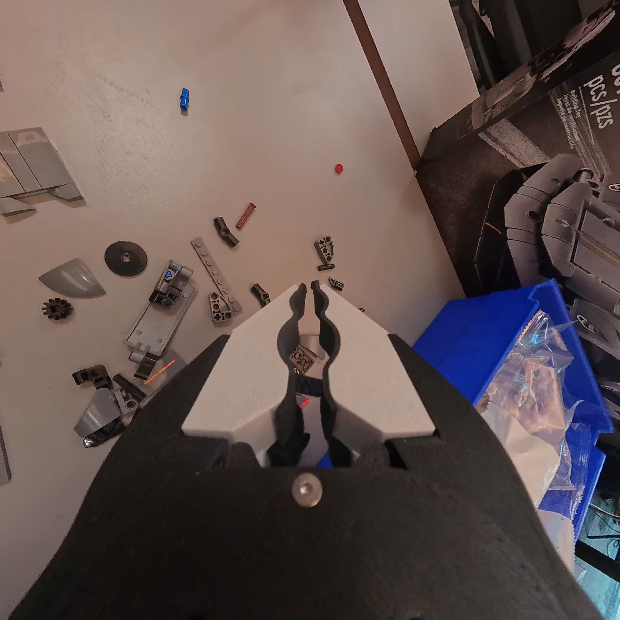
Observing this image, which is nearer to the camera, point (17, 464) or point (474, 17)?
point (17, 464)

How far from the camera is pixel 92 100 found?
0.564 ft

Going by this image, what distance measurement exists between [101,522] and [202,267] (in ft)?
0.57

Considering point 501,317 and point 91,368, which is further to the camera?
point 501,317

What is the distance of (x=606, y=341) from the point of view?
246 millimetres

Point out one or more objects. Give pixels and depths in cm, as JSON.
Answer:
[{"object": "blue bin", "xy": [470, 335], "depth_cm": 24.4}, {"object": "red stud", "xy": [338, 169], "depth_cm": 25.3}, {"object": "long grey plate", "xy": [216, 275], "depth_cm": 20.2}, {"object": "black disc", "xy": [126, 258], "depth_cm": 17.8}, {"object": "blue pin", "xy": [184, 98], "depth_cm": 19.1}]

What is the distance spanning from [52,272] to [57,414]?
0.09 m

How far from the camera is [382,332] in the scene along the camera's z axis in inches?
3.80

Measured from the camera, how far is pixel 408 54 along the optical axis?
298 millimetres

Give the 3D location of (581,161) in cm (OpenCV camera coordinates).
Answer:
(20.4, -11.1, 19.5)

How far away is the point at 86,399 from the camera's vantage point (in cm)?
16.9

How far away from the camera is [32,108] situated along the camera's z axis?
159mm

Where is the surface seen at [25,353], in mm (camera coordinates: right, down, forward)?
(-171, 26, 157)

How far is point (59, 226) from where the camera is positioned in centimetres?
16.4

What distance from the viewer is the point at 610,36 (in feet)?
0.55

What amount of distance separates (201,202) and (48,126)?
94 millimetres

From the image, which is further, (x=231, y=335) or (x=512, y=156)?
(x=512, y=156)

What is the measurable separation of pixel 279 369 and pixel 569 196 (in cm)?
27.8
